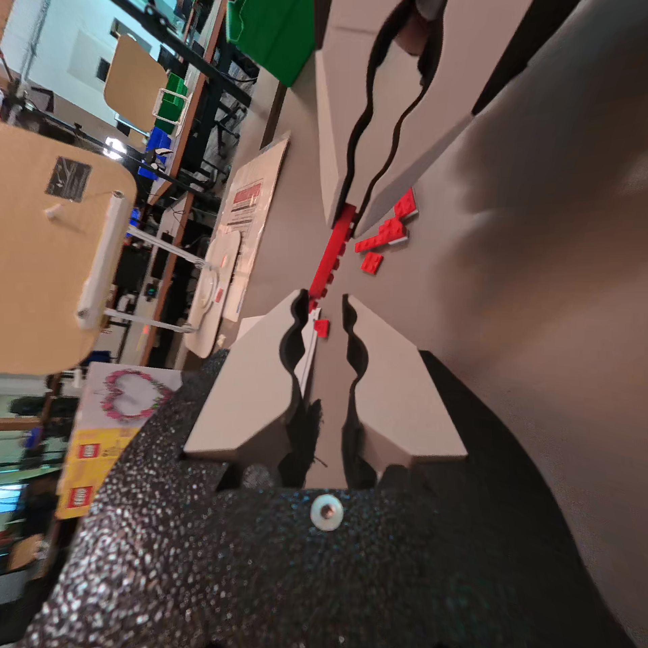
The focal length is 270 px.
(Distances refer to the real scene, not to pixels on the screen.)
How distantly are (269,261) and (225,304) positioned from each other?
13.0cm

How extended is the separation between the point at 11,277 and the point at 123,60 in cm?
164.8

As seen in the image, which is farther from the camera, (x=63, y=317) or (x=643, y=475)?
(x=63, y=317)

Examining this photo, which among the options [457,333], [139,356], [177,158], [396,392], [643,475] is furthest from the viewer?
[139,356]

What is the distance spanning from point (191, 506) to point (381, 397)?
51 millimetres

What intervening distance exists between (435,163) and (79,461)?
0.49 metres

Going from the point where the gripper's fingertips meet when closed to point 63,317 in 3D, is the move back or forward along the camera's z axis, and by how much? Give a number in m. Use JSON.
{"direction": "forward", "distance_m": 0.203}

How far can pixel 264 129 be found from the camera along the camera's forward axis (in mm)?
500

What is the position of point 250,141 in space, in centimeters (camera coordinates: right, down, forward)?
(-14.7, -36.3, 54.2)

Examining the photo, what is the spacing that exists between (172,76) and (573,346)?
2.40 m

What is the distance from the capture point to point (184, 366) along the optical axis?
0.53m

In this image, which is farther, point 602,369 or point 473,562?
point 602,369

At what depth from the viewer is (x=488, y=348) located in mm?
150

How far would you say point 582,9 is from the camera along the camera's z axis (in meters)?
0.15

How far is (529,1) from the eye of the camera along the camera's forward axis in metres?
0.09

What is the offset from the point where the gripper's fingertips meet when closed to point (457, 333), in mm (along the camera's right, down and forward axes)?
(80, 21, 12)

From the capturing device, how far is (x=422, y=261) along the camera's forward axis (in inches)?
7.58

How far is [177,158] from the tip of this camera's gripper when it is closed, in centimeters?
170.0

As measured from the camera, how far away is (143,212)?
10.664ft

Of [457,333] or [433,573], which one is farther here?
[457,333]

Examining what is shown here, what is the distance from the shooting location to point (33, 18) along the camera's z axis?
4802 millimetres

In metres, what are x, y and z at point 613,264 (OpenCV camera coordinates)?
(0.128, -0.026, 0.121)

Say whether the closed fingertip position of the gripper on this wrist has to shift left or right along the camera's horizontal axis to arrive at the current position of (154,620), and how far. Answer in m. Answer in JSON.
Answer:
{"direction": "left", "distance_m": 0.024}

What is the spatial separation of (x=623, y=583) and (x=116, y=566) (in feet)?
0.54

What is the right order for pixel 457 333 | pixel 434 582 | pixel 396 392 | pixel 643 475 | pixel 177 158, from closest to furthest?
pixel 434 582, pixel 396 392, pixel 643 475, pixel 457 333, pixel 177 158

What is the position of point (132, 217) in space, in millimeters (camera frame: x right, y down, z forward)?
(-2151, -1190, 3049)

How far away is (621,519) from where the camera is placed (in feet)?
0.34
